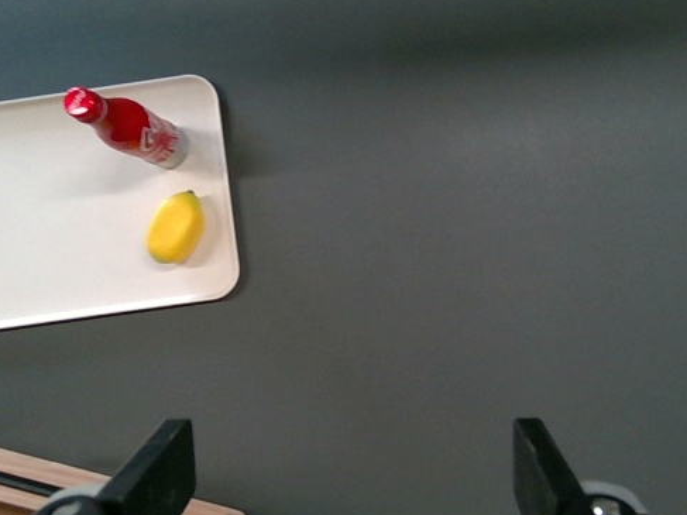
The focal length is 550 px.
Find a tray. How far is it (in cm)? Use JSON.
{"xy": [21, 226], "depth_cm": 64.2}
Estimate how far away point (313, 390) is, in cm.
63.4
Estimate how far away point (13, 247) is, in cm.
64.1
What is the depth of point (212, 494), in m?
0.630
